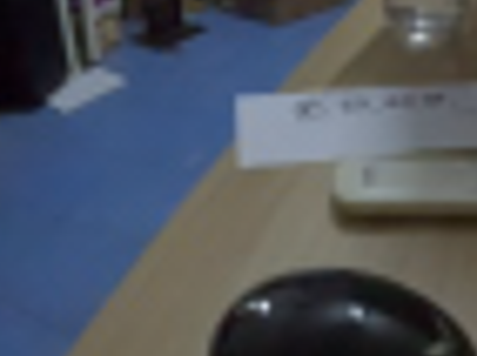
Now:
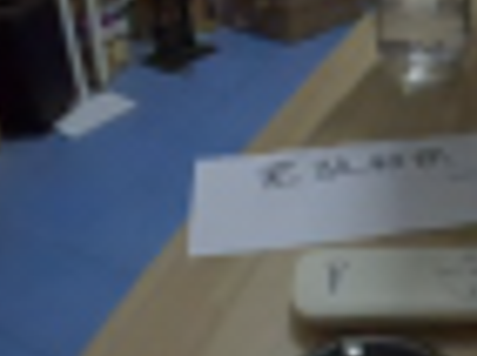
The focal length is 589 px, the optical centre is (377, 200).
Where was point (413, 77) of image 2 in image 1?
[417, 38]
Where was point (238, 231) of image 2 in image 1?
[280, 149]
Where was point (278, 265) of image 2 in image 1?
[317, 173]
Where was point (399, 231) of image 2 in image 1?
[414, 150]
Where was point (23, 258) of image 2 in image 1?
[18, 226]
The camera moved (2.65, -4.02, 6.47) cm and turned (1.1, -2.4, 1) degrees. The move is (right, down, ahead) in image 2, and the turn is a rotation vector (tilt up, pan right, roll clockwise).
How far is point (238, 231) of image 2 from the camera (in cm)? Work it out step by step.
Match in image 1: (280, 149)
Lens distortion: small
With the camera's turn undone = (280, 149) rotated by (-1.1, 2.4, -1) degrees = (305, 162)
Shift in y = 162 - 231 = -69 px
Pixels from centre = 162 - 200 = -38 px
Depth = (focal length * move down - pixels from centre * move ahead) / shift = (589 * (-4.02) - (-38) * 6.47) / (-69) = (-2367.78 - (-245.86)) / (-69) = -2121.92 / (-69) = 30.8 cm
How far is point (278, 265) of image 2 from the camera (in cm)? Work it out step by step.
Match in image 1: (317, 173)
Lens distortion: small
With the camera's turn undone = (317, 173) rotated by (-1.1, 2.4, -1) degrees = (342, 185)
Shift in y = 185 - 265 = -80 px
Pixels from centre = 185 - 200 = -15 px
Depth = (focal length * move down - pixels from centre * move ahead) / shift = (589 * (-4.02) - (-15) * 6.47) / (-80) = (-2367.78 - (-97.05)) / (-80) = -2270.73 / (-80) = 28.4 cm
